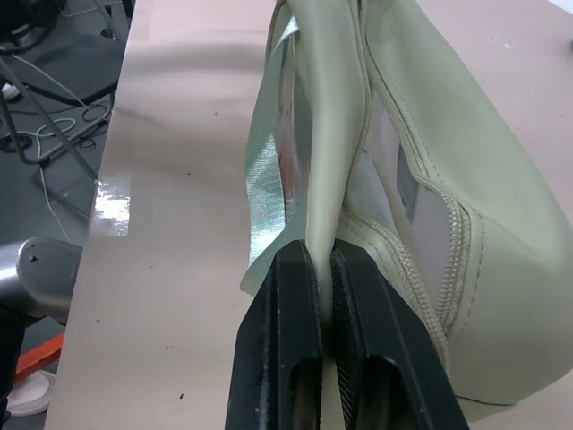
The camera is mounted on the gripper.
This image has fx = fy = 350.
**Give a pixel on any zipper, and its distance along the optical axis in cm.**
(451, 260), 9.3 cm

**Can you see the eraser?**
no

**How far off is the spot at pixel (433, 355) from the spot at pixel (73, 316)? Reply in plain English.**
The spot at pixel (73, 316) and the spot at pixel (433, 355) are 23.6 cm apart.

